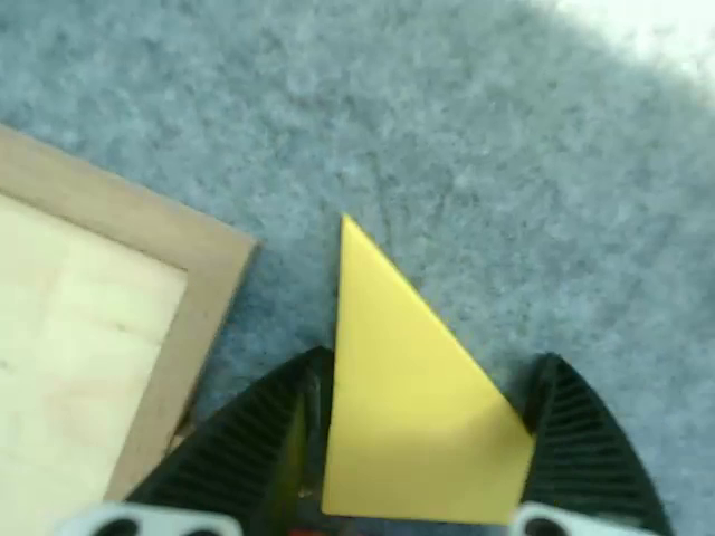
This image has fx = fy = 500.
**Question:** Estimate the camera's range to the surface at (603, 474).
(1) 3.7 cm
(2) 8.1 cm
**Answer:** 2

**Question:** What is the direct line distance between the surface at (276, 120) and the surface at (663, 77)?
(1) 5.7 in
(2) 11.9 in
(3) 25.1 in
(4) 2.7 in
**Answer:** 4

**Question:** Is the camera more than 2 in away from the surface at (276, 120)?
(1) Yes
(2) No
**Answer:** 1

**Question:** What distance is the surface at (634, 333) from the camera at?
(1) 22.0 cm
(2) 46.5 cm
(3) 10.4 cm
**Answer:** 3

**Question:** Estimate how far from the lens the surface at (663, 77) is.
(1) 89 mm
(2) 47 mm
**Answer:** 1

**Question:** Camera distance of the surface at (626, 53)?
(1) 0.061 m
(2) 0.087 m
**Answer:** 2

